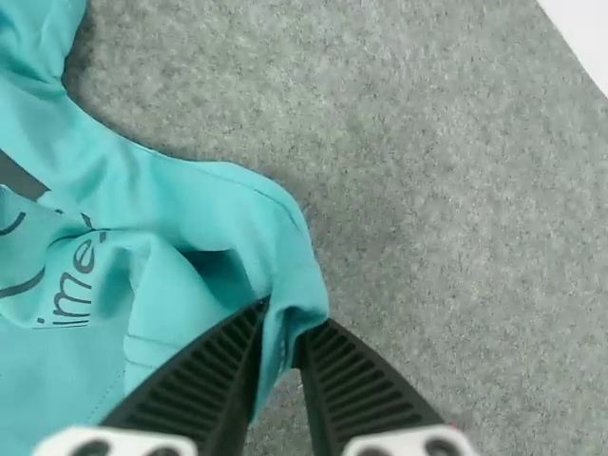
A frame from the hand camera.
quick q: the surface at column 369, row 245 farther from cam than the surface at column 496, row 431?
No.
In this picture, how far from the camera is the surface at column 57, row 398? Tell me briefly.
Approximately 163 mm.
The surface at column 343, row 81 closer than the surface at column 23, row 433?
No.
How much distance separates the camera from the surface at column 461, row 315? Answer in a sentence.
The camera is 289 mm from the surface at column 461, row 315.
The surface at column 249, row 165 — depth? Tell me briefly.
Estimated at 220 mm.
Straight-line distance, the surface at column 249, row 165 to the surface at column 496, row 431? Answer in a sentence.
That's roughly 257 mm.
